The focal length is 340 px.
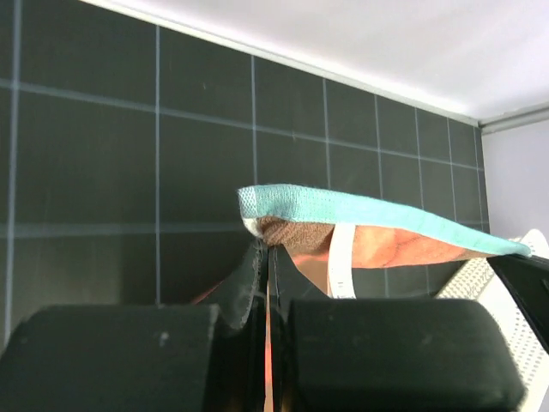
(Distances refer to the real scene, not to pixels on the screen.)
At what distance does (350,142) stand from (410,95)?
7.10 inches

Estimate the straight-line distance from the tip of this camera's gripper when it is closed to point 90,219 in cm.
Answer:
18.5

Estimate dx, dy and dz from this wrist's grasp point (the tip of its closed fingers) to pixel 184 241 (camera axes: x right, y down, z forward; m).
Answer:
(-0.080, 0.013, 0.160)

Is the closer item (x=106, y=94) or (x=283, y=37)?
(x=106, y=94)

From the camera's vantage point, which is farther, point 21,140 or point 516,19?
point 516,19

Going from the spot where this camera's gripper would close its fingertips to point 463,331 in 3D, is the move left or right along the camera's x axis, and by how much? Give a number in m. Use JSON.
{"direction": "right", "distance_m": 0.022}

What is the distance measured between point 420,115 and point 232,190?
39.1 centimetres

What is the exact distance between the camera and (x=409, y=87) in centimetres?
52.7

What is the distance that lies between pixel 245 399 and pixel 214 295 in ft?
0.093

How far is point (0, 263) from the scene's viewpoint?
0.232 m

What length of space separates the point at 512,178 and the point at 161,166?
0.733 m

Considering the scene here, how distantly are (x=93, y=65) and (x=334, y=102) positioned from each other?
0.285 m

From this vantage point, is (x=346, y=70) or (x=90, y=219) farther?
(x=346, y=70)

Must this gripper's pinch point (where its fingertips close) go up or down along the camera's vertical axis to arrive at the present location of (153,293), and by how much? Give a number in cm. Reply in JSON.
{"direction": "down", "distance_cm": 5.5}

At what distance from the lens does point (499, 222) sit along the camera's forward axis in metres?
0.703

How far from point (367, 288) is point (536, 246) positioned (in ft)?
1.253

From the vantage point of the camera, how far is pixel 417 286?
512mm

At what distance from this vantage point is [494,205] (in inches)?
27.45

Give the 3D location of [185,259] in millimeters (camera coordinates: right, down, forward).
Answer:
(-82, 47, 308)

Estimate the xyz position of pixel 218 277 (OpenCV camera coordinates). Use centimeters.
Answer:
(-5.5, 6.7, 32.5)

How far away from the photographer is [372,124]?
0.487 meters

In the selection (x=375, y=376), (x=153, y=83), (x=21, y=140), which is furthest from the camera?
(x=153, y=83)

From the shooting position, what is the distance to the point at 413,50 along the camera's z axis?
1.378 ft

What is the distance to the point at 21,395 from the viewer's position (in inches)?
1.14

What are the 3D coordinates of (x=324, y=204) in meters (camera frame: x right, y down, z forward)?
(0.021, -0.001, 0.144)

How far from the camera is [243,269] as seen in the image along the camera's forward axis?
0.355ft

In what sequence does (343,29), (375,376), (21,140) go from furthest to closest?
(343,29) → (21,140) → (375,376)
